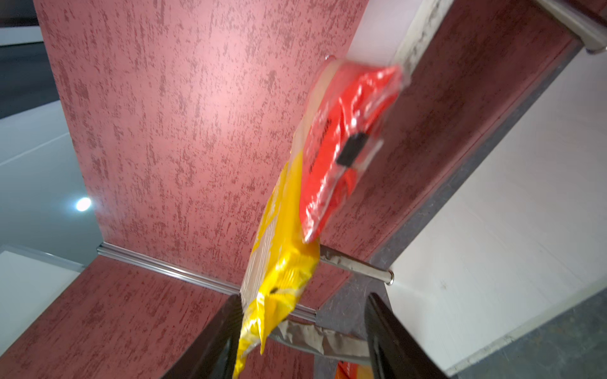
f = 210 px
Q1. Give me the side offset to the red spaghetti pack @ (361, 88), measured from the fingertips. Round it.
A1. Right 3 cm.

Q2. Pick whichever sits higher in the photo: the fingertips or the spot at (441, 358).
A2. The fingertips.

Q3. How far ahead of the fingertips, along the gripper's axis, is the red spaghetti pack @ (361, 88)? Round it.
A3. 4 cm.

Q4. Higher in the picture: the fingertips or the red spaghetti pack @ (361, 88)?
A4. The red spaghetti pack @ (361, 88).

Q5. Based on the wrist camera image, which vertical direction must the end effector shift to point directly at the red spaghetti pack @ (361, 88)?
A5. Up.

